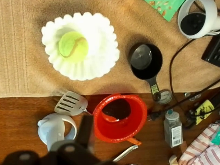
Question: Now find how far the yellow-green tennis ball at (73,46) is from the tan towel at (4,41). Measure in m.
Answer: Close to 0.142 m.

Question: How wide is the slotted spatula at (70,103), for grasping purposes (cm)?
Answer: Probably around 7.8 cm.

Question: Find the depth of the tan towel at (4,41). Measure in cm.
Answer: I'd estimate 51.5 cm.

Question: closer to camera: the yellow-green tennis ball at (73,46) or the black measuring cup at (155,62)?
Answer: The yellow-green tennis ball is nearer the lens.

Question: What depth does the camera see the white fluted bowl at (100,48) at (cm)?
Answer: The white fluted bowl at (100,48) sits about 56.8 cm away.

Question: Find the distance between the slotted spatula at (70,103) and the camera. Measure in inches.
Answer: Somewhere near 23.7 in.

